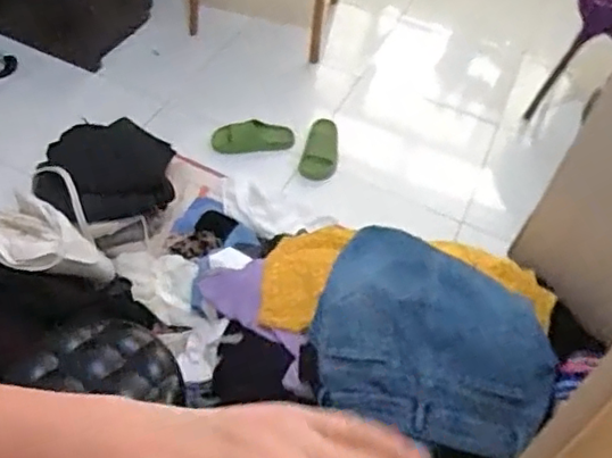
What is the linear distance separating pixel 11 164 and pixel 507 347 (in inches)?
54.86

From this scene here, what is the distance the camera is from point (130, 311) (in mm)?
1477

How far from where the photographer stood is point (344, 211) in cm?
187.3

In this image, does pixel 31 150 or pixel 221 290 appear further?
pixel 31 150

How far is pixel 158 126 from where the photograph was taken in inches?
78.26

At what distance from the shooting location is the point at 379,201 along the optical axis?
6.127ft

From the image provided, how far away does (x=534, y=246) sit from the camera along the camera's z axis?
130.9 cm

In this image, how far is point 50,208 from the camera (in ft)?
4.688

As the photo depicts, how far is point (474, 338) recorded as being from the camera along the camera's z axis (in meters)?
1.194

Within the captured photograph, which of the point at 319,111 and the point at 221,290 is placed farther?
the point at 319,111

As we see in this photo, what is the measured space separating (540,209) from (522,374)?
1.006 ft

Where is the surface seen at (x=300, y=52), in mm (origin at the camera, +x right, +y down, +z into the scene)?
(-17, -608, 2224)

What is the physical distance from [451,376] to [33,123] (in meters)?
1.380

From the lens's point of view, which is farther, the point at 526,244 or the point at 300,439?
the point at 526,244

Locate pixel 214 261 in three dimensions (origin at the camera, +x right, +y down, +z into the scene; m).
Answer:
(-0.211, 0.074, 1.511)

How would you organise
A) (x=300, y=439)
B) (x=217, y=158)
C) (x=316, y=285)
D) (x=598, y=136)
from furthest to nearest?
(x=217, y=158)
(x=316, y=285)
(x=598, y=136)
(x=300, y=439)

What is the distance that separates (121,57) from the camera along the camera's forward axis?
2.070 metres

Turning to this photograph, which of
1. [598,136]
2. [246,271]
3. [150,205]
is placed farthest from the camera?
[150,205]

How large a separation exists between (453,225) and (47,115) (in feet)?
3.995

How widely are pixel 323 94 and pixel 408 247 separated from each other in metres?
1.117

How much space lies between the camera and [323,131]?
1.956 m

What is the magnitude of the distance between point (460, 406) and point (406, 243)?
0.951 ft

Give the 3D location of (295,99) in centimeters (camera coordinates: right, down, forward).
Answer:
(-3.7, -44.7, 223.7)
